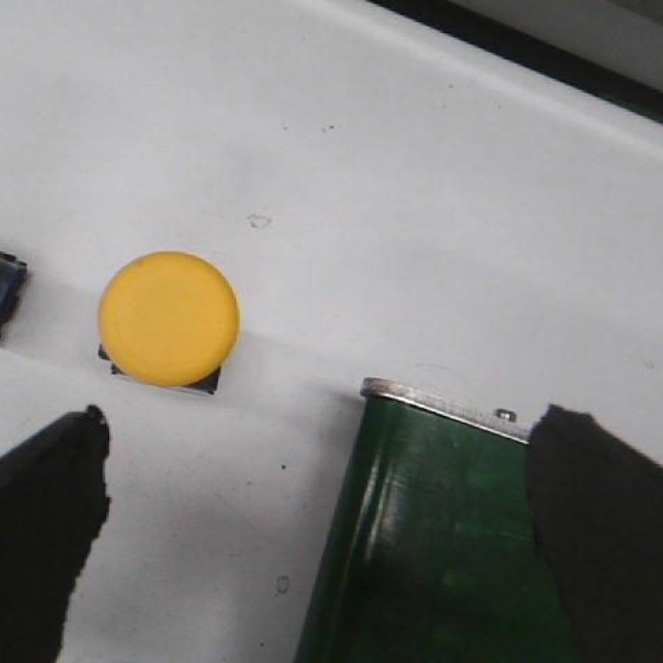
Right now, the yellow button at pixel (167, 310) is 9.3 centimetres from the gripper tips.
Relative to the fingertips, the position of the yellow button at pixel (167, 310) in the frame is higher.
